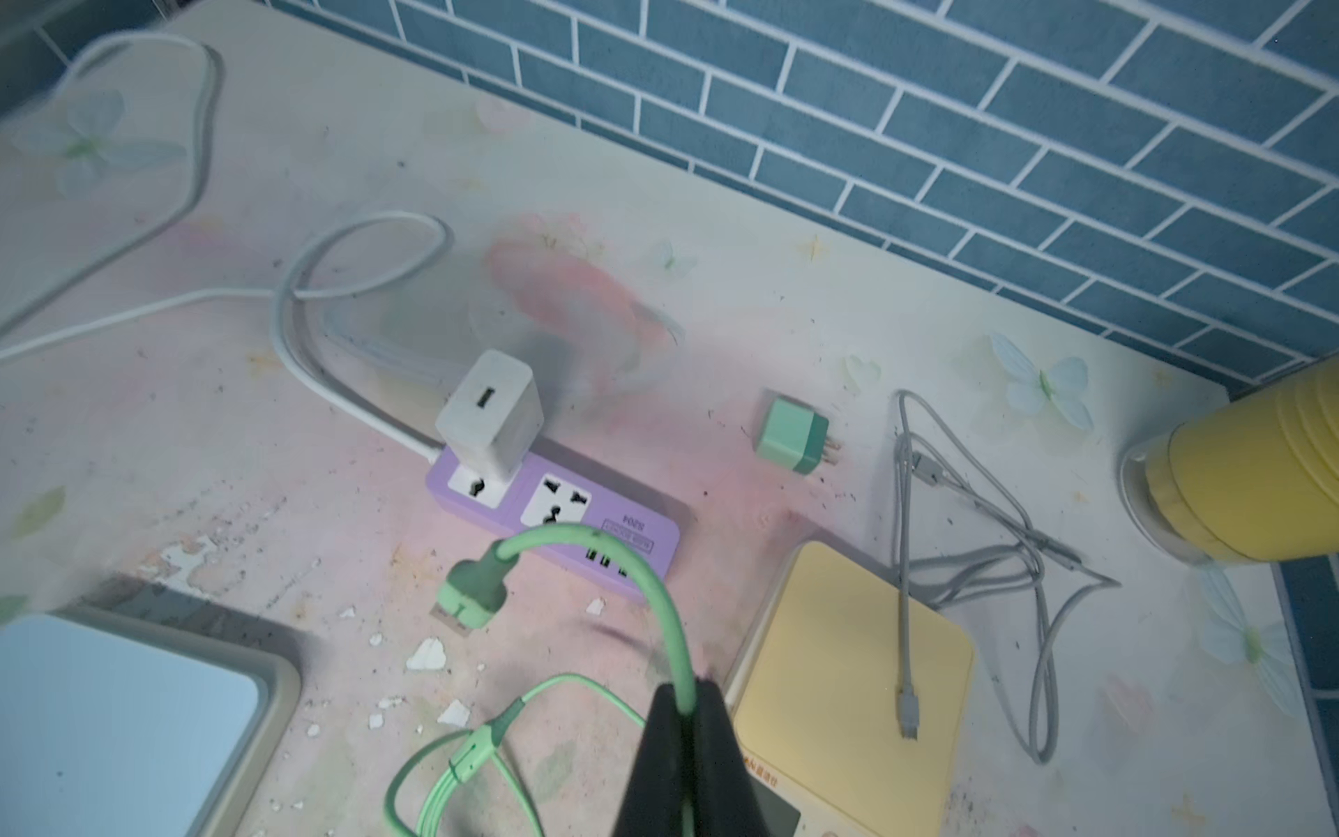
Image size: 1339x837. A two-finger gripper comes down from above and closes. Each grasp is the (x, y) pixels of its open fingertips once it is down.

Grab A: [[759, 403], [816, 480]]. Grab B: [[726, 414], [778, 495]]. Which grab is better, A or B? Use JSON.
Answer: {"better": "A", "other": "slips"}

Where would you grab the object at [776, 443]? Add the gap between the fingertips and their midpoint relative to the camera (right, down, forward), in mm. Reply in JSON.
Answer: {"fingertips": [[747, 423], [826, 458]], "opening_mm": 69, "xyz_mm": [90, 5, 380]}

